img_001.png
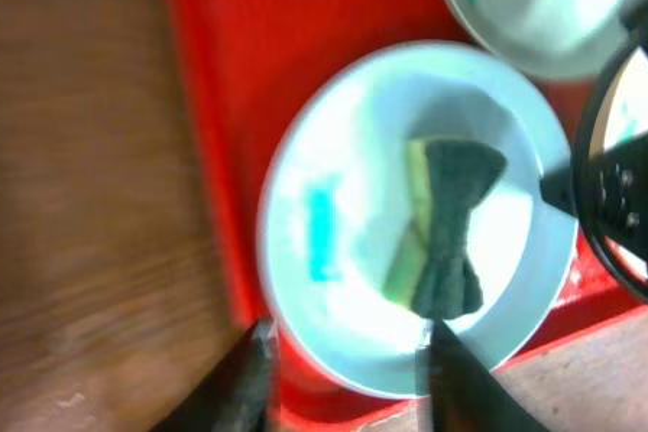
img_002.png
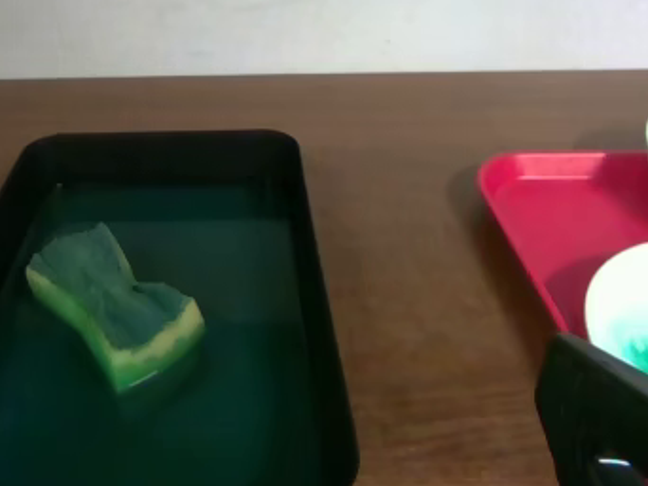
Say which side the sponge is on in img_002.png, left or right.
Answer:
Left.
